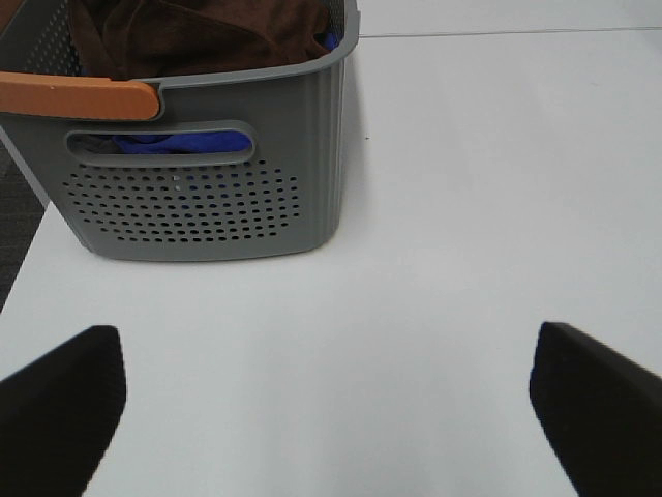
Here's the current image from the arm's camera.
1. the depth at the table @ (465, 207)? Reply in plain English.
About 0.487 metres.
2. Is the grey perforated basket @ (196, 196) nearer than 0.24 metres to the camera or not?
no
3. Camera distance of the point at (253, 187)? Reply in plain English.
I'd estimate 0.375 metres.
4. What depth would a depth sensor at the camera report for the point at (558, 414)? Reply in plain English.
Depth: 0.110 metres.
